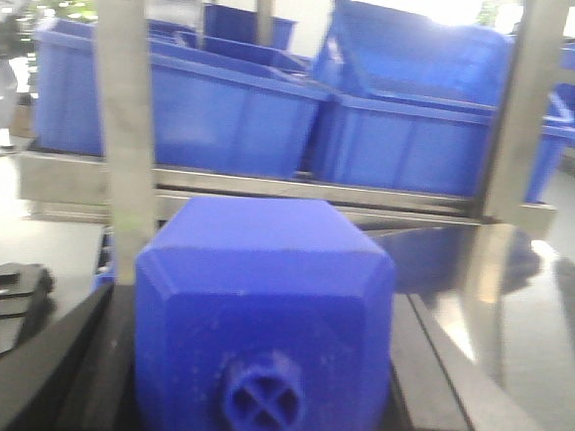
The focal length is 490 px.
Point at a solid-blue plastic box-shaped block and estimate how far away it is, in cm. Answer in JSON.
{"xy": [264, 293], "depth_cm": 7.5}
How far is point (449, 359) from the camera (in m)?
0.088
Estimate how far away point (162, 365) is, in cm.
7.7
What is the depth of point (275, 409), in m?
0.077
